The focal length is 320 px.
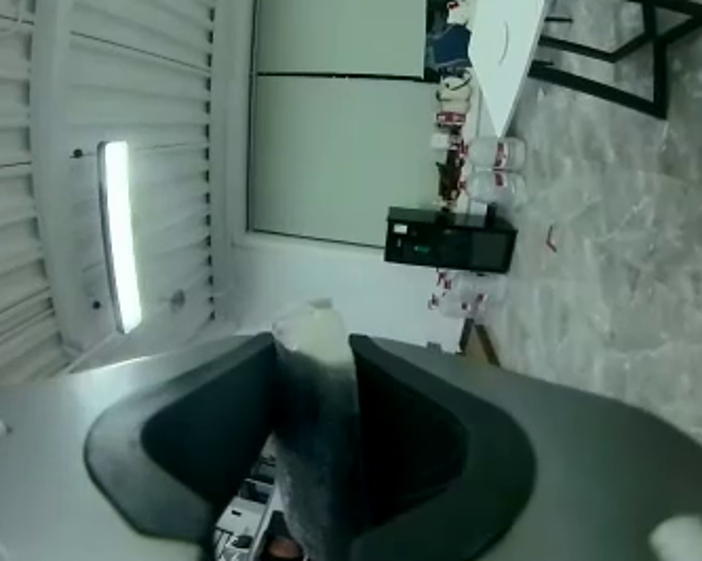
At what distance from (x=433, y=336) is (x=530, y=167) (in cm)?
221.5

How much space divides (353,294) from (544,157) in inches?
95.45

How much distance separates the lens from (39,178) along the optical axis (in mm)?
1216

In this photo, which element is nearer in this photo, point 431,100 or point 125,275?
point 125,275

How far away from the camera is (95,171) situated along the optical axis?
165.7cm

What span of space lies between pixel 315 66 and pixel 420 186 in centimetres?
174.7

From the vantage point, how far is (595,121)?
4.787ft

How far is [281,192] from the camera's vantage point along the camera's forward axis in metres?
3.506

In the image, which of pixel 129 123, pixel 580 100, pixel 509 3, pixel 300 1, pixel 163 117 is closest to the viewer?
pixel 509 3

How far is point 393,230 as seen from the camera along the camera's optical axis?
275.6cm

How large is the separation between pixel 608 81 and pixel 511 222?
1573 mm

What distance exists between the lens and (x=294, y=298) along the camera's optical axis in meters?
3.883

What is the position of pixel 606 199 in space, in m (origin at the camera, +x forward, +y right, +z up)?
(1.466, 1.382, 0.346)

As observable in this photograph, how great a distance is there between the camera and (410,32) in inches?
101.82

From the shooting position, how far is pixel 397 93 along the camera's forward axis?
2.914 m

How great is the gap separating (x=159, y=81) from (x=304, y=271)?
2.494m

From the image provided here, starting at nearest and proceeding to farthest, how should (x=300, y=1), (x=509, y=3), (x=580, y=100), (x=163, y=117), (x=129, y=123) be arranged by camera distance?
(x=509, y=3)
(x=580, y=100)
(x=129, y=123)
(x=163, y=117)
(x=300, y=1)

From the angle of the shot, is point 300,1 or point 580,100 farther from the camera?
point 300,1

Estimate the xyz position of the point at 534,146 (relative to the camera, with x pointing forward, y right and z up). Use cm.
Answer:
(224.8, 150.8, 98.6)

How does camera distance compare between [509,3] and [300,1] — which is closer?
[509,3]

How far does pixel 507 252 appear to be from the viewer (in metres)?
2.722

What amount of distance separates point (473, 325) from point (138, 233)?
3381 mm

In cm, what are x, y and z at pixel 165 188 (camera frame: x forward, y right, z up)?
(250.6, -167.7, 75.7)
